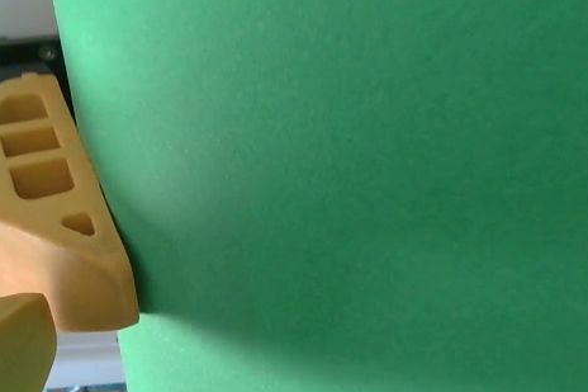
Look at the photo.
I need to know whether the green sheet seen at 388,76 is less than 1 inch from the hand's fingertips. no
